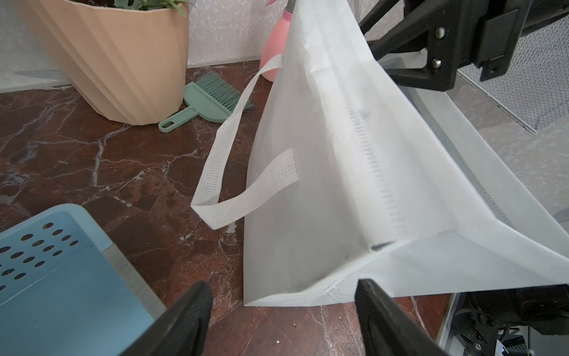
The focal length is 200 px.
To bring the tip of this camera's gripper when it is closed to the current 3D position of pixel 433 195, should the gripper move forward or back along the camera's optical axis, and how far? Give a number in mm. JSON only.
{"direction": "back", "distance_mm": 20}

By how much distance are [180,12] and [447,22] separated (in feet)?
0.94

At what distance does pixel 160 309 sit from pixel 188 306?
0.462ft

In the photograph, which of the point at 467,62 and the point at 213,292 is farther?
the point at 213,292

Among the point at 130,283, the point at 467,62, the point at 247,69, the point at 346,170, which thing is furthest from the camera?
the point at 247,69

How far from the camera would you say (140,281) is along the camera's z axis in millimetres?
182

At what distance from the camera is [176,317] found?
69 mm

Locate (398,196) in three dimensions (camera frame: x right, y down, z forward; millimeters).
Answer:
(45, 7, 78)

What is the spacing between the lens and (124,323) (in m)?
0.22

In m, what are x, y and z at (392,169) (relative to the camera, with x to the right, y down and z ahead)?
(0.046, -0.003, 0.084)

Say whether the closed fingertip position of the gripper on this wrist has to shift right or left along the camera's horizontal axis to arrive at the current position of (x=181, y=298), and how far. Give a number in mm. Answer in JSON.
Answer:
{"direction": "left", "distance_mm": 40}

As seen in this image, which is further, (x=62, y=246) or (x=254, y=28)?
(x=254, y=28)

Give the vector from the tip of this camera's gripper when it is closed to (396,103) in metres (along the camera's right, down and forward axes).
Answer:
(0.056, -0.085, 0.004)

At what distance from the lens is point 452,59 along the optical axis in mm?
145

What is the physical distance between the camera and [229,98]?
0.45m

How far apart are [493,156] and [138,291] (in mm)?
334

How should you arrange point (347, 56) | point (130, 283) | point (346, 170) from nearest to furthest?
point (346, 170)
point (347, 56)
point (130, 283)

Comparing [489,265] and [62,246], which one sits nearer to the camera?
[489,265]

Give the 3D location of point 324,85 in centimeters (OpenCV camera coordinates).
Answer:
(2.4, -5.1, 11.8)

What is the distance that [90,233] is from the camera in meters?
0.19

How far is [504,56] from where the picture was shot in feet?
0.45

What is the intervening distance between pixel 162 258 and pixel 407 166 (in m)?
0.30

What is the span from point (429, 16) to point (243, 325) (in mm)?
343

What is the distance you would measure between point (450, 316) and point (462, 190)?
43.7cm

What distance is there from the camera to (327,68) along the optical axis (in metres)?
0.12

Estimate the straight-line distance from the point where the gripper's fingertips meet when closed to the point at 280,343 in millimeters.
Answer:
226

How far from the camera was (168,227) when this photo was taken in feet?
0.95
